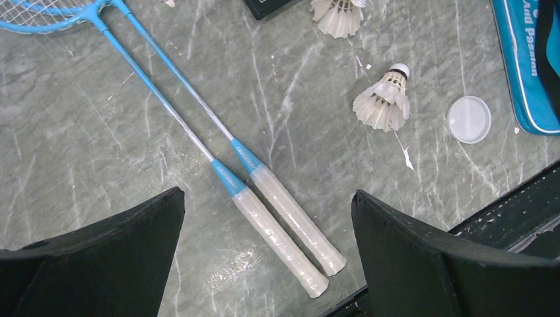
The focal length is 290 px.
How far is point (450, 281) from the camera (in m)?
0.063
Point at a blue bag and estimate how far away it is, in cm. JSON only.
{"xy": [527, 18], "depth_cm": 39.5}
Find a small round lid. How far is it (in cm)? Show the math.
Location: (469, 118)
Edges: (469, 96), (469, 143)
Size in pixels = 143 - 96 = 47 px
Actual size ~ 6.7 cm
Depth = focal length * actual size / size in pixels = 290 * 6.7 / 47 = 41.3 cm
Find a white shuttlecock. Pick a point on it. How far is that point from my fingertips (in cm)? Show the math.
Where the fingertips would meet: pixel (267, 193), depth ~ 14.9 cm
White shuttlecock: pixel (385, 113), depth ~ 36.9 cm
Forward = object depth - fingertip depth = 36.9 - 14.9 = 22.0 cm
Right of the fingertips ~ 14.4 cm
Down from the fingertips ~ -7.8 cm
Total distance = sqrt(forward**2 + right**2 + down**2) = sqrt(22.0**2 + 14.4**2 + (-7.8)**2) = 27.4 cm
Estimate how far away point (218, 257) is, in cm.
35.2
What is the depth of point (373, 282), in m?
0.114
